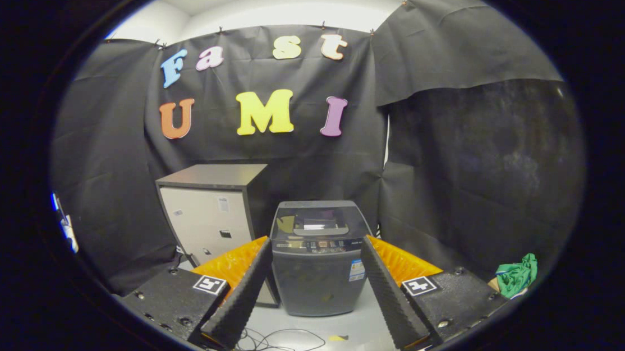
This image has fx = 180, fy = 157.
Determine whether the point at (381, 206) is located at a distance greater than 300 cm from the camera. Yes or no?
No.
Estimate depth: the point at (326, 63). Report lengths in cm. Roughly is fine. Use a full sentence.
The distance between the camera and the point at (326, 63) comes out to 101 cm.
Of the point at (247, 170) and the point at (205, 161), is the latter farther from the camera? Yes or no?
Yes.
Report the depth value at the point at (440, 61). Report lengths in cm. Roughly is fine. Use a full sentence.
The camera is separated from the point at (440, 61) by 44 cm.
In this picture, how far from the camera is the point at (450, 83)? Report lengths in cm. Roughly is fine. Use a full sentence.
Measured from the camera, the point at (450, 83) is 44 cm away.
